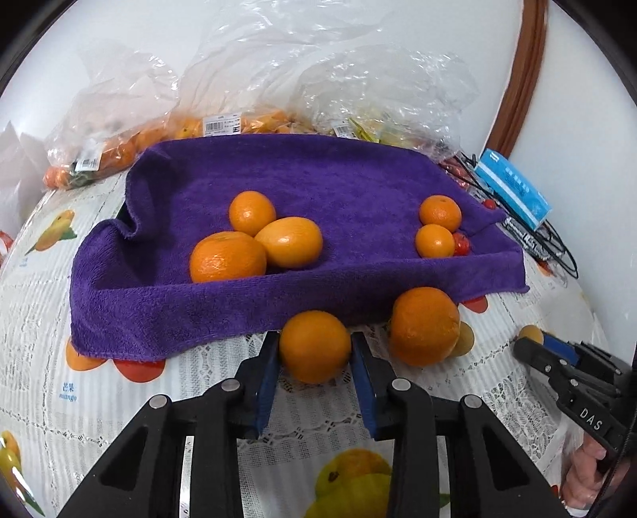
The distance between the lens and the surface at [244, 171] is 23 centimeters.
Measured in 3D, the distance from the surface at [489, 125] to the surface at [299, 362] is 74 centimeters.
Ranking the surface at [299, 362] and the surface at [489, 125] by depth, the farther comes out as the surface at [489, 125].
The real-world distance between the surface at [331, 344] and the surface at [440, 133] is approximately 32 centimeters.
